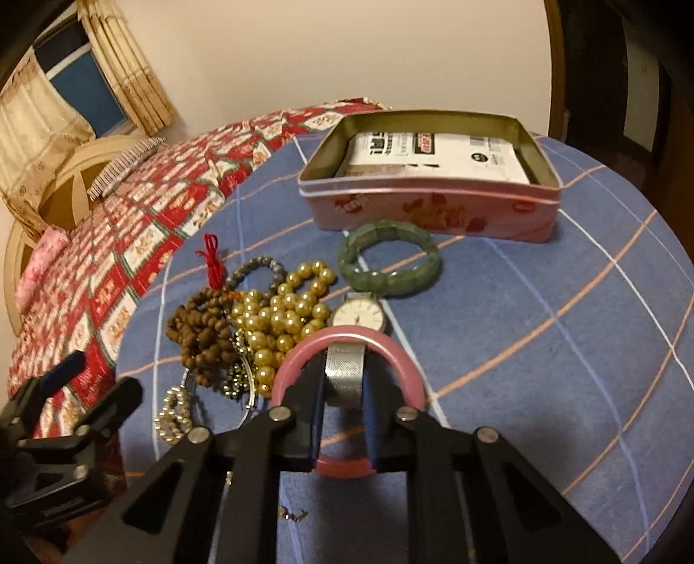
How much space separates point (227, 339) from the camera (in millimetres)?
149

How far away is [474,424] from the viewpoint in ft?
0.352

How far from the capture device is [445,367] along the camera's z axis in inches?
5.12

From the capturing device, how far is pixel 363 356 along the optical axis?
11.4 centimetres

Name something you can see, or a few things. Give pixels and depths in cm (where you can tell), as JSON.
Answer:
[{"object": "blue checked cloth", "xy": [542, 304], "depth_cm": 13.0}, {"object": "pink bangle", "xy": [408, 369]}, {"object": "open pink tin", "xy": [434, 182], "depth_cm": 15.2}, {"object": "green bracelet", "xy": [391, 260]}, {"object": "silver watch", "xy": [360, 315], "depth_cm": 15.0}]

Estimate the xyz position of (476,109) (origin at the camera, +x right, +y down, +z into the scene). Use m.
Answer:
(0.673, -0.909, 0.929)

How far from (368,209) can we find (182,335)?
15.6 centimetres

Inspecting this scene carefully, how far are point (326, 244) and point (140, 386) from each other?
0.550 feet

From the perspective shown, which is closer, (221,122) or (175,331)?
(175,331)

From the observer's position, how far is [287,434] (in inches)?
2.85

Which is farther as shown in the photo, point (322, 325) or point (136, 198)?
point (136, 198)

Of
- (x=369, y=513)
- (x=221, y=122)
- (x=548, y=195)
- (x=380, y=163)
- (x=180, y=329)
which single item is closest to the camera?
(x=369, y=513)

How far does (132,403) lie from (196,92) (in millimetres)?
2549

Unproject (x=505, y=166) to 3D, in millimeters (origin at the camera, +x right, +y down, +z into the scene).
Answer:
(170, -133, 209)

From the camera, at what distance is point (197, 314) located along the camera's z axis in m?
0.160

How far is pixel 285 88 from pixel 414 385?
191.7 centimetres

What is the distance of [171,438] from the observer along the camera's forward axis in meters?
0.133

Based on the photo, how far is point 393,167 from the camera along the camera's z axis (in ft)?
0.804
